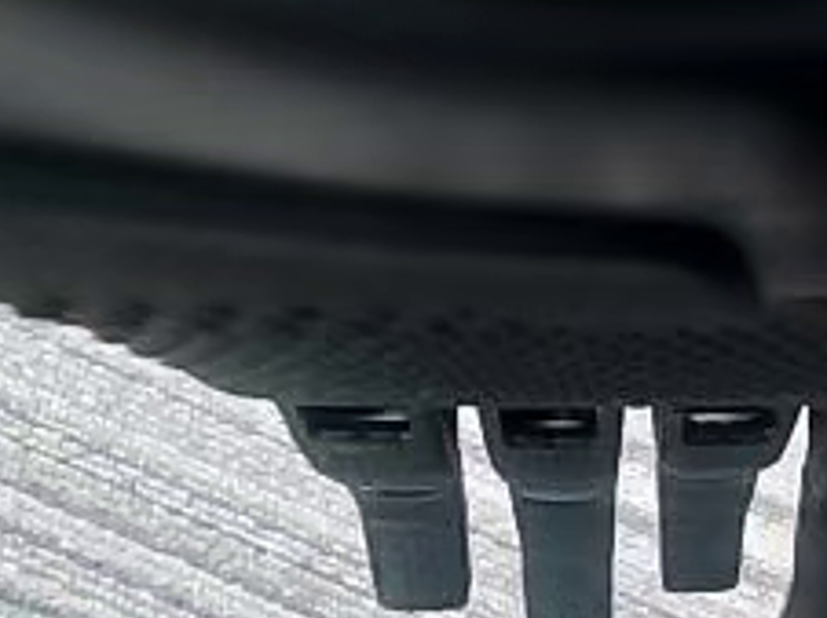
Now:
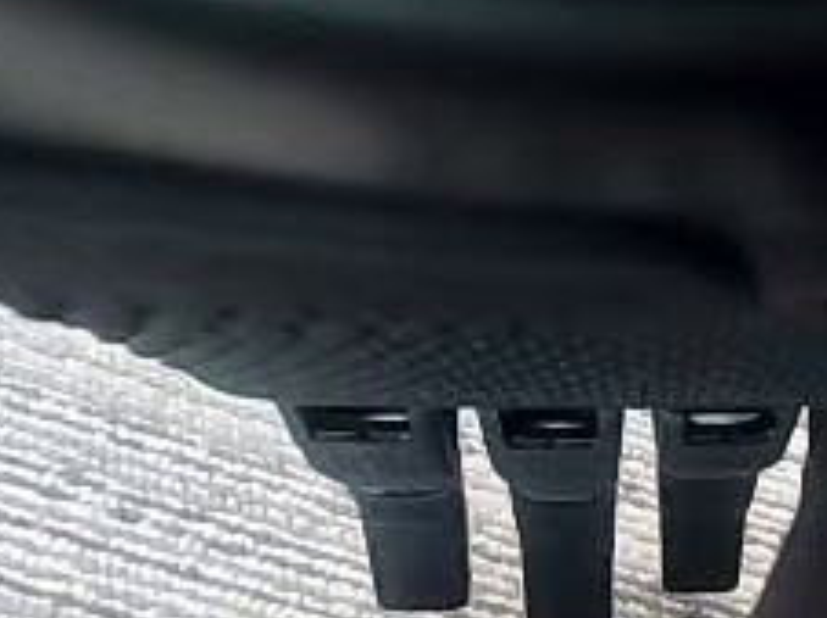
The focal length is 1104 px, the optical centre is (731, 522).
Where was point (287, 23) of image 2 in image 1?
on the gripper
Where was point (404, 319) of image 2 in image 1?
on the gripper
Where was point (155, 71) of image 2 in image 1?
on the gripper
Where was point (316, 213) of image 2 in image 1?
on the gripper
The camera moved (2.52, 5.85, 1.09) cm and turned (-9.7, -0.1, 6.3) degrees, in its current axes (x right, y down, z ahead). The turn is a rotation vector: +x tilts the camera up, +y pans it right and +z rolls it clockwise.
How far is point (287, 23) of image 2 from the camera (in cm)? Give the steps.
In image 1: it moves with the camera, so can't triangulate
Depth by eye ≈ 4.8 cm
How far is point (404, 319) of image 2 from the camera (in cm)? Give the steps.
In image 1: it moves with the camera, so can't triangulate
Depth by eye ≈ 6.8 cm
